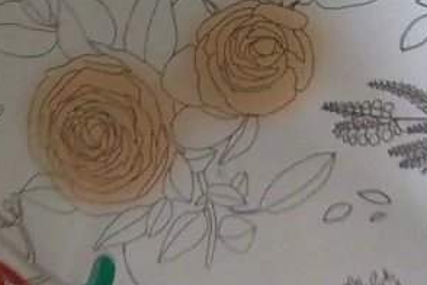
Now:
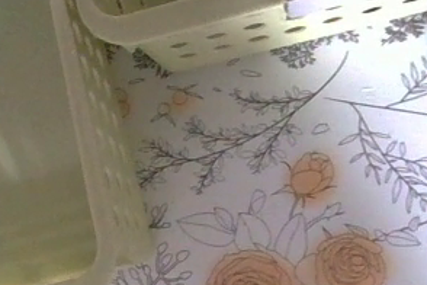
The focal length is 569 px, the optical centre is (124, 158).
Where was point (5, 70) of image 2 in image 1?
out of view
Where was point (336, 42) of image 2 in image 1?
out of view
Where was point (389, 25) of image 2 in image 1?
out of view
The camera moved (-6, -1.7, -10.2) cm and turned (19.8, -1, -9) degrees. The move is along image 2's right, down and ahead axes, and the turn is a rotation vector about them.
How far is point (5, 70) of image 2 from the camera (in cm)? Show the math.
In image 1: out of view, so can't triangulate
Depth ~ 28.8 cm
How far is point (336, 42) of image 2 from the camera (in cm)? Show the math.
In image 1: out of view, so can't triangulate
Depth ~ 24.2 cm
